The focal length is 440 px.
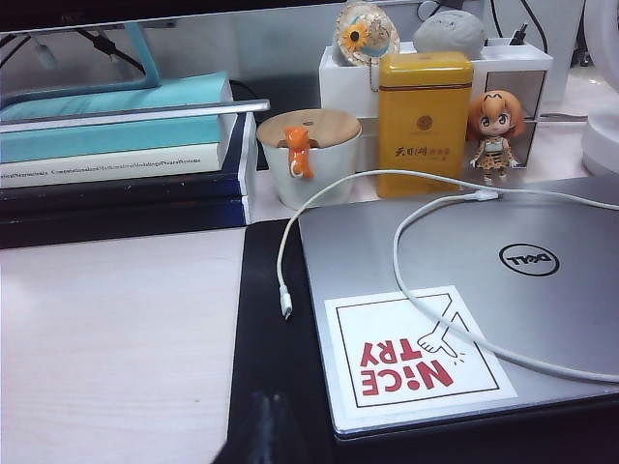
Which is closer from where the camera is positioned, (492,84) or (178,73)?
(492,84)

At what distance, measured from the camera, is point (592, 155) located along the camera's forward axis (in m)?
0.484

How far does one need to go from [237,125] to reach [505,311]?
39.7 centimetres

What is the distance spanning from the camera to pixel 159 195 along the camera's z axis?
1.415 ft

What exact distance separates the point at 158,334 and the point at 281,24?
473mm

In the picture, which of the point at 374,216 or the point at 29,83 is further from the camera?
the point at 29,83

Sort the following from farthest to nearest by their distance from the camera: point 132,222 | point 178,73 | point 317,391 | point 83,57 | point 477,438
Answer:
1. point 178,73
2. point 83,57
3. point 132,222
4. point 317,391
5. point 477,438

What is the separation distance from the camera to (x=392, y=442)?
23.0 centimetres

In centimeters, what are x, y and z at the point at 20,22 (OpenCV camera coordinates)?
(-28.8, -20.3, 42.8)

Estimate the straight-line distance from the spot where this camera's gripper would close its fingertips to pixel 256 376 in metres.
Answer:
0.193

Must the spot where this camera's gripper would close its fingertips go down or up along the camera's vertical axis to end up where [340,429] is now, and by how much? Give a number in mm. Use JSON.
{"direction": "down", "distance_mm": 64}

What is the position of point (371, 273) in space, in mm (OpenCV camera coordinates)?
(43, 32, 329)

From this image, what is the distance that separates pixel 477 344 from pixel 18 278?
15.01 inches

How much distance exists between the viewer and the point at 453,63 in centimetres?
40.3

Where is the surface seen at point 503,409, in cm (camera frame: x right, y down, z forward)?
(9.7, 9.2, 22.8)

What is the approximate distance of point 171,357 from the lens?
0.302 meters

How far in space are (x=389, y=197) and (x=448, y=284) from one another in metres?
0.174

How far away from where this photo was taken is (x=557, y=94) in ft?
2.286

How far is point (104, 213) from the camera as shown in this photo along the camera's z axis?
42.8 cm

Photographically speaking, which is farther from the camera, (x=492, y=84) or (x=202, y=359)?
(x=492, y=84)

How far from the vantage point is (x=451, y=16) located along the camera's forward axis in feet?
1.538

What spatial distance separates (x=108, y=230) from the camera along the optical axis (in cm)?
43.4

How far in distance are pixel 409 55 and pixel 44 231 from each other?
0.397 metres

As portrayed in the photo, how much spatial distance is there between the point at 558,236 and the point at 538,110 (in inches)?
7.34

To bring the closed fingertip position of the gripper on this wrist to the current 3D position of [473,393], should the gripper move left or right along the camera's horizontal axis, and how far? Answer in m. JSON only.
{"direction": "right", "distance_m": 0.093}

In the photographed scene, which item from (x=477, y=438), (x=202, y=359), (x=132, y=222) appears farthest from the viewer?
(x=132, y=222)

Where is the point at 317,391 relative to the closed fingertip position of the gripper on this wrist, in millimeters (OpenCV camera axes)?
(11, 60, 170)
